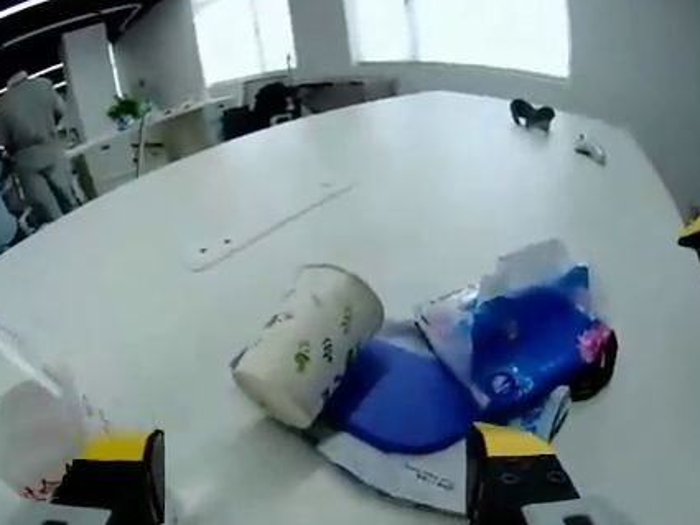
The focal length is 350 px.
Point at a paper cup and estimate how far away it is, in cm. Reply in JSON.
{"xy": [290, 372], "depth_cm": 17.3}
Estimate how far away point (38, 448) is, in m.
0.086
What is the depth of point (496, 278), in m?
0.189
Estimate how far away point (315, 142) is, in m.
0.809
